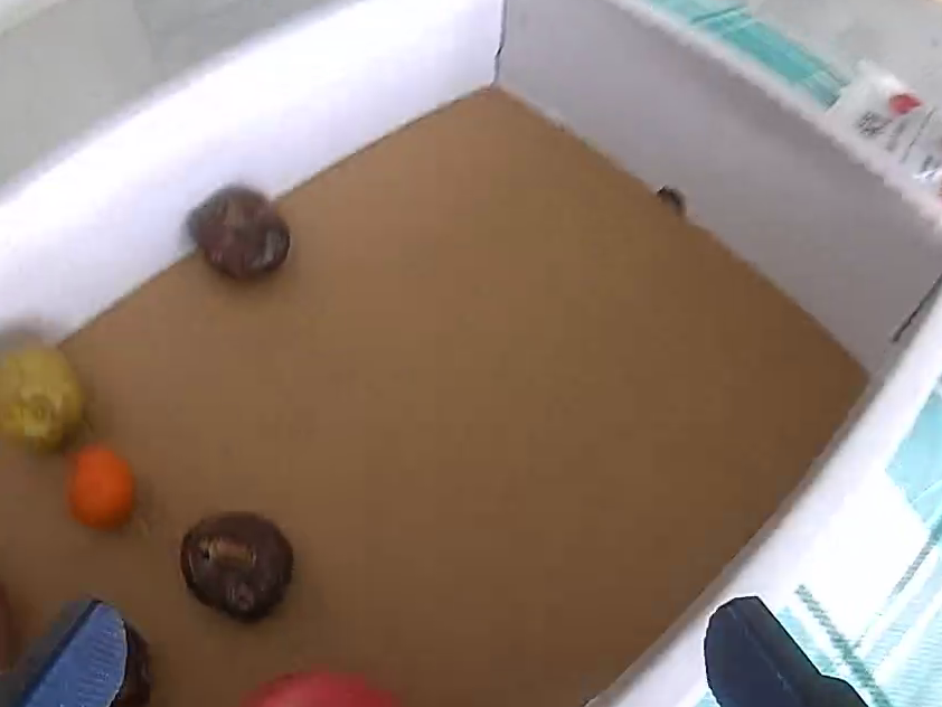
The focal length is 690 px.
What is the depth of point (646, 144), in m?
0.33
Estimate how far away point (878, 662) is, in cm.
23.4
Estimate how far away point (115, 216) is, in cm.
29.8
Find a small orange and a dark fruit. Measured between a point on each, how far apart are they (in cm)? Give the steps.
Small orange: pixel (99, 495), depth ≈ 25.8 cm
Dark fruit: pixel (235, 555), depth ≈ 24.8 cm
Offset across the image ≈ 6.4 cm
Depth offset = 25.8 - 24.8 = 1.0 cm
Distance = √(offset across the image² + depth offset²) = √(6.4² + 1.0²) = 6.5 cm
